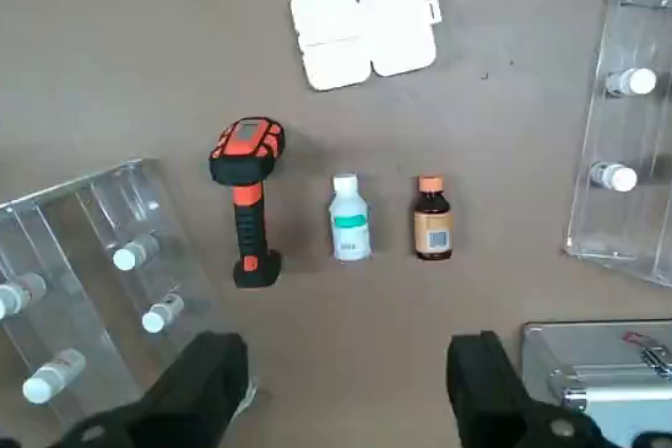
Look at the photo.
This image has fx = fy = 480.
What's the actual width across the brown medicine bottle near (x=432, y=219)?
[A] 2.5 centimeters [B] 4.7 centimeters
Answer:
[B]
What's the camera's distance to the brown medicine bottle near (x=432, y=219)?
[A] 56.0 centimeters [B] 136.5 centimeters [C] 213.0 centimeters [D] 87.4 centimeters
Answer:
[A]
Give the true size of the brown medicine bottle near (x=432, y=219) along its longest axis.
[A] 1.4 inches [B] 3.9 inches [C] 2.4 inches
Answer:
[B]
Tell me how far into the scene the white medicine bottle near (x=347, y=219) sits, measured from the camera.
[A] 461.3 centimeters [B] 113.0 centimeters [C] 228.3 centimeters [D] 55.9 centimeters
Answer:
[D]
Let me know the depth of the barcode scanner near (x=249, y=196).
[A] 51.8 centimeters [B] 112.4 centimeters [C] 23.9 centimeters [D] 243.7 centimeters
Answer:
[A]
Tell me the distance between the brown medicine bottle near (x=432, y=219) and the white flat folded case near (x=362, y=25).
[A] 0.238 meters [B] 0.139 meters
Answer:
[A]
